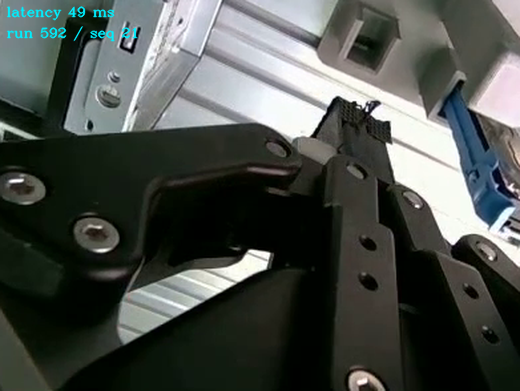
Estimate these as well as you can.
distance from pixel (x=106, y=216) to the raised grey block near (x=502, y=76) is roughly 181mm
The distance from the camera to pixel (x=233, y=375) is 69mm.
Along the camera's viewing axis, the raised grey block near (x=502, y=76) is 203mm out.
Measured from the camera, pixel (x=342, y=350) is 68mm away.
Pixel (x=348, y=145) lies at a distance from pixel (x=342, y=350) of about 83mm.
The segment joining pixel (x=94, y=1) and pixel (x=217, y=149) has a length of 126mm.
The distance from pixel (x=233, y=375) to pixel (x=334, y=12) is 309mm.
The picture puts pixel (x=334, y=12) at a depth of 338mm.
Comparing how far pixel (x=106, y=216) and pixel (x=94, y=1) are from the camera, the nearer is pixel (x=106, y=216).
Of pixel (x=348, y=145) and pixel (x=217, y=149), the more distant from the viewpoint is pixel (x=348, y=145).
